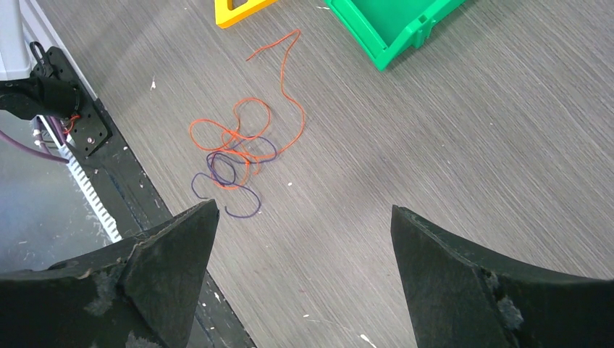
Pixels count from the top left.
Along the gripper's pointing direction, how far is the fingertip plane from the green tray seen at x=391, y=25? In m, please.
approx. 0.314 meters

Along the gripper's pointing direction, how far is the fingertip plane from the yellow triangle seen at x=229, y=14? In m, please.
approx. 0.371 meters

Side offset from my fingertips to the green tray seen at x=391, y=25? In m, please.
right by 0.106 meters

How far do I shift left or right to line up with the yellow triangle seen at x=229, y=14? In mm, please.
left by 110 millimeters

